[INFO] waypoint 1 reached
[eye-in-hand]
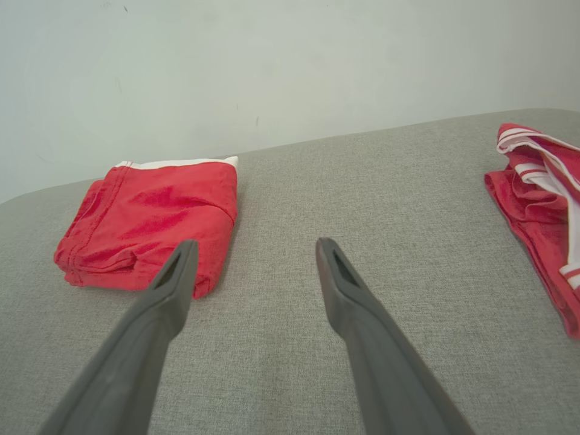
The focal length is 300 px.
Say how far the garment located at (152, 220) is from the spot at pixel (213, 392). 0.162 metres
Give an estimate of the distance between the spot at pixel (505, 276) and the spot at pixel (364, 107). 0.465 metres
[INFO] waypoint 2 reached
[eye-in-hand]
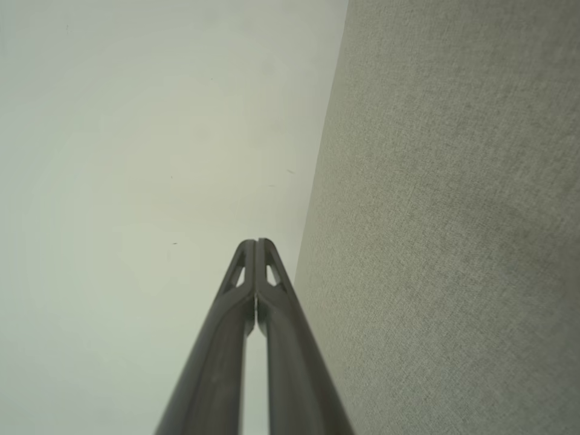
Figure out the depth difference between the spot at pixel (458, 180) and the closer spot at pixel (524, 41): 0.032 metres
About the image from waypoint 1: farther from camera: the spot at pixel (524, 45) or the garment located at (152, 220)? the spot at pixel (524, 45)
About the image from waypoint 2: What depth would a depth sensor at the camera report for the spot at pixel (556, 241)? 0.128 metres
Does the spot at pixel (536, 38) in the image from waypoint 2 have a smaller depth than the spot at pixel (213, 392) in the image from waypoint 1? yes
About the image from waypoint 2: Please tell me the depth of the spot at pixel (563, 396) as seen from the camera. 0.119 metres
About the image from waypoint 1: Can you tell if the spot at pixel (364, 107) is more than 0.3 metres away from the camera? yes
